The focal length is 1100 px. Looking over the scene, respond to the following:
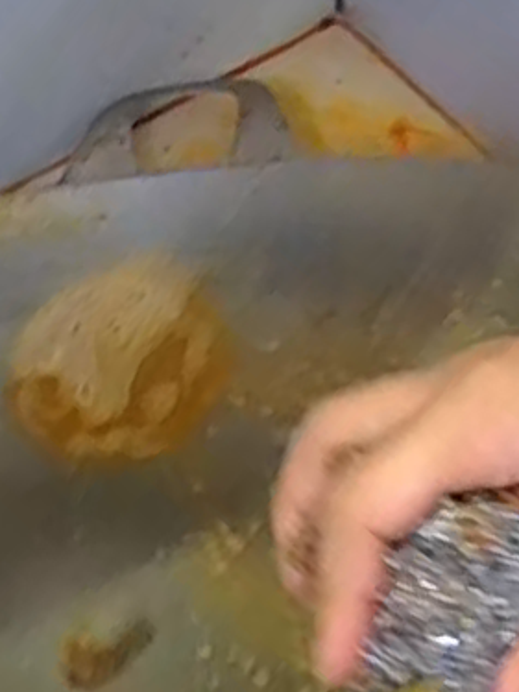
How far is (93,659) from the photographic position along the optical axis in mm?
624

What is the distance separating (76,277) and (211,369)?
0.422ft

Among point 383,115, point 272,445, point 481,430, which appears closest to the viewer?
point 481,430

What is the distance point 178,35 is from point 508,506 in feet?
2.532

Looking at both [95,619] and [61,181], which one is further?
[61,181]

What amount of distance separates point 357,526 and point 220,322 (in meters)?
0.544

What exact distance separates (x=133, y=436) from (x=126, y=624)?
5.99 inches

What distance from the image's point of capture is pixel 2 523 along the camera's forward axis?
2.354ft

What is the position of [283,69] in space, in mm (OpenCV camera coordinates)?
(21, -241, 938)

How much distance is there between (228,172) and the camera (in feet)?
2.704

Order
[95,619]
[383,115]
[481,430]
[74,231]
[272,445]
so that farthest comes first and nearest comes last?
1. [383,115]
2. [74,231]
3. [272,445]
4. [95,619]
5. [481,430]

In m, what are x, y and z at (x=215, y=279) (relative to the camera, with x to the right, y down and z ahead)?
(-0.033, -0.049, 0.807)

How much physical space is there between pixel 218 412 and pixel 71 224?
188mm

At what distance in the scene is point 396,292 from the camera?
0.767m

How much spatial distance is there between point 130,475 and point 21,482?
0.242 ft

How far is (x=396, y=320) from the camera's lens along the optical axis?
74.7 cm

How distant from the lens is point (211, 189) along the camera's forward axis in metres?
0.823

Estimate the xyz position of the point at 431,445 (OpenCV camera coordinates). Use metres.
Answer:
(0.039, 0.022, 0.254)

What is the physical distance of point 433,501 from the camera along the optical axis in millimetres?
254

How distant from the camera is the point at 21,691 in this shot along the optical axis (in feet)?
1.985

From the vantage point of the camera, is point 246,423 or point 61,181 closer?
point 246,423

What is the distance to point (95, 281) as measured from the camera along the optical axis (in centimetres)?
81.3
